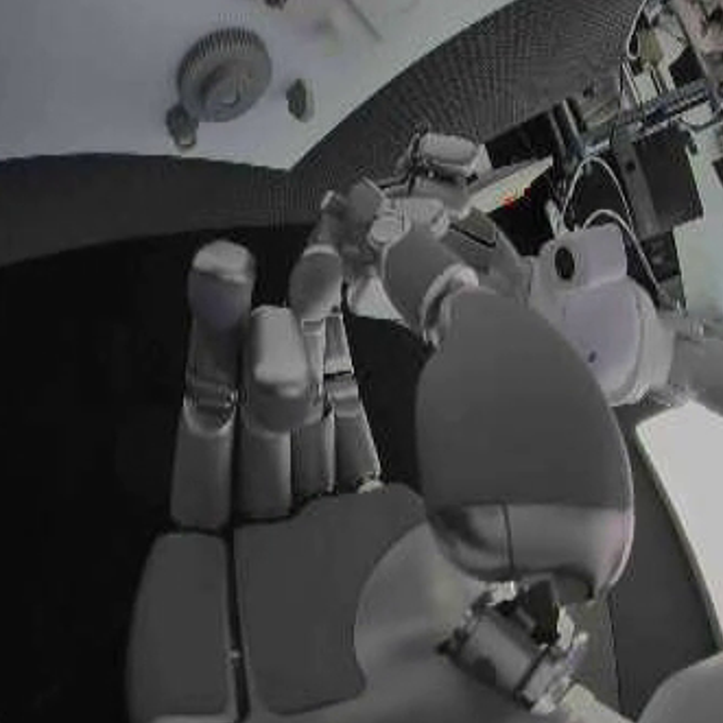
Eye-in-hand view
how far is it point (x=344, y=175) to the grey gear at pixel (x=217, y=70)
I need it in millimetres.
308
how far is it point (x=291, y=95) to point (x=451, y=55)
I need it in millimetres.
166
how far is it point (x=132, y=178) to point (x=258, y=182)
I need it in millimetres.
154
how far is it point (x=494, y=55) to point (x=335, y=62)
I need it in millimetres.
199
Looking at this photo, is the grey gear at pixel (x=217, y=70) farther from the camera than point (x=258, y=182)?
nope
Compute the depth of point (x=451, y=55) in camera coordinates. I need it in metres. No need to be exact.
0.22
